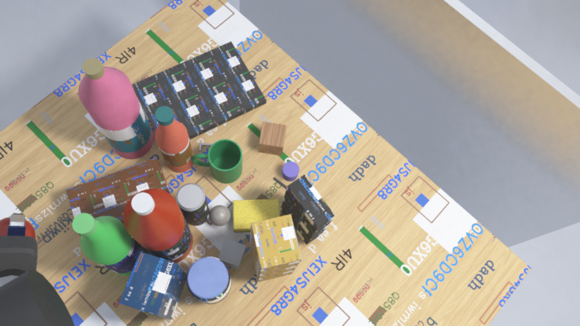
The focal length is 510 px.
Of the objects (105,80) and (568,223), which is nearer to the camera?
(105,80)

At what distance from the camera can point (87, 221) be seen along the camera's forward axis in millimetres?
730

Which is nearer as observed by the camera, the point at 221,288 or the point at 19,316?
the point at 19,316

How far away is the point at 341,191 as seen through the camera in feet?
3.590

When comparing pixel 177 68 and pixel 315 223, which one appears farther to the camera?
pixel 177 68

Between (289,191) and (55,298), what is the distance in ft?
1.412

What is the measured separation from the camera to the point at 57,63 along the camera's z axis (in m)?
2.079

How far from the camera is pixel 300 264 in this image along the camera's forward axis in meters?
1.036

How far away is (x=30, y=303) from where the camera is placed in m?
0.531

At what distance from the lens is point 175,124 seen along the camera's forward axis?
2.960 feet

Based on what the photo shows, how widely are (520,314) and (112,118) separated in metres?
1.674

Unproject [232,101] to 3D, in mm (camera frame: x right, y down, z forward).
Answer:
(-127, -136, 1122)

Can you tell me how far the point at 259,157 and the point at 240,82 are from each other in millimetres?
177

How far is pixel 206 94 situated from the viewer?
1.122 meters

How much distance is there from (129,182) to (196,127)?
190mm

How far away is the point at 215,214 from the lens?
1.013 m

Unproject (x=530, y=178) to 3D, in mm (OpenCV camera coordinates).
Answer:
(515, 33, 1097)
